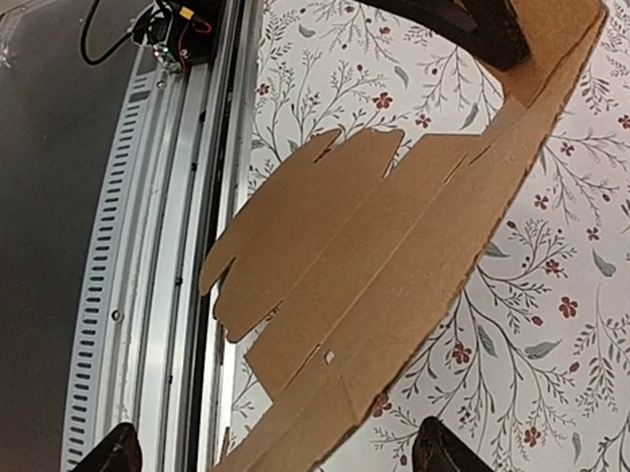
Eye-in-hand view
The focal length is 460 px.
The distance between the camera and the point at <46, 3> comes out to 67.0 centimeters.
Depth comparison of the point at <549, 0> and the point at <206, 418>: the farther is the point at <206, 418>.
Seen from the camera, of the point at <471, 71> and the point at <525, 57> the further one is the point at <471, 71>.
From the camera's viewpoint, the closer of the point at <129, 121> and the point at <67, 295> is the point at <67, 295>.
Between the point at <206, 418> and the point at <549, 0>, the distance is 37.6 centimeters.
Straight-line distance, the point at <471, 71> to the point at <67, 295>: 47.4 centimeters.
